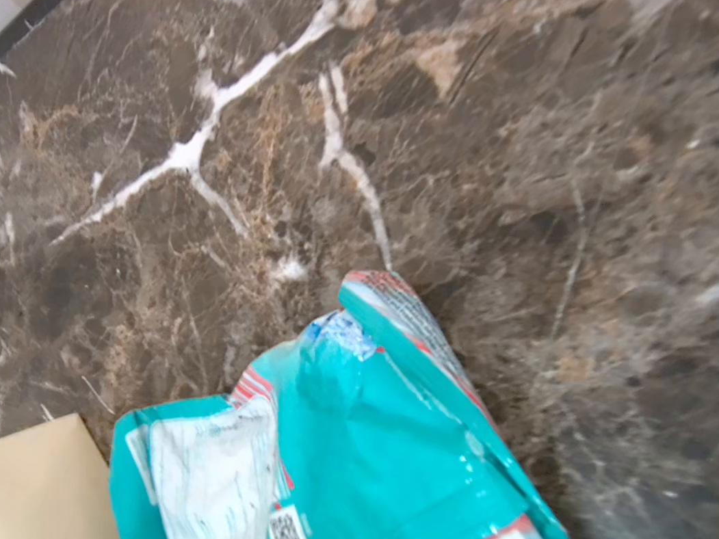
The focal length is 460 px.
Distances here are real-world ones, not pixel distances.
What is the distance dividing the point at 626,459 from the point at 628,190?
2.72 inches

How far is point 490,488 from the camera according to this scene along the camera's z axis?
120 millimetres

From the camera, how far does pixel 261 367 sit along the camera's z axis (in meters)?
0.15

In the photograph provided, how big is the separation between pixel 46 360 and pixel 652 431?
0.874ft

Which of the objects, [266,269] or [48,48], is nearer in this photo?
[266,269]

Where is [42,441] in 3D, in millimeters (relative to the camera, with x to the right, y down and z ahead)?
(-150, 76, 191)

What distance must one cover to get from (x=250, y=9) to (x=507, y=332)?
0.14 metres

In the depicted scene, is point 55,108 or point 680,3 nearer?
point 680,3

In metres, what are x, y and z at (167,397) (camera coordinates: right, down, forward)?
(-0.088, 0.055, 0.195)

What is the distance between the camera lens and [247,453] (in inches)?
5.72

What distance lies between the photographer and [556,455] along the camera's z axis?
0.14 metres

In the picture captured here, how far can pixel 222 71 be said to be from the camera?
0.602 ft

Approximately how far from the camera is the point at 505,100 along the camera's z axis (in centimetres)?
14.9

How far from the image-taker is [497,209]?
0.15m

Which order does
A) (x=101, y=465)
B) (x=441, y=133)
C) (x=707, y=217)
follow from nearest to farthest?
(x=707, y=217)
(x=441, y=133)
(x=101, y=465)

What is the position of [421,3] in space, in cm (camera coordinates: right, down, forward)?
(1.7, -7.7, 15.7)

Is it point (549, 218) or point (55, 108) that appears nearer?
point (549, 218)

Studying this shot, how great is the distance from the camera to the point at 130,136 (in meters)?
0.20

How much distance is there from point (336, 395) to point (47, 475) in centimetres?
15.1

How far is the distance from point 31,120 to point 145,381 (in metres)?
0.14

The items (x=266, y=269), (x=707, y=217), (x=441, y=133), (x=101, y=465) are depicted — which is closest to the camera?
(x=707, y=217)

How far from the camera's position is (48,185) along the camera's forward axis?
22.2 centimetres
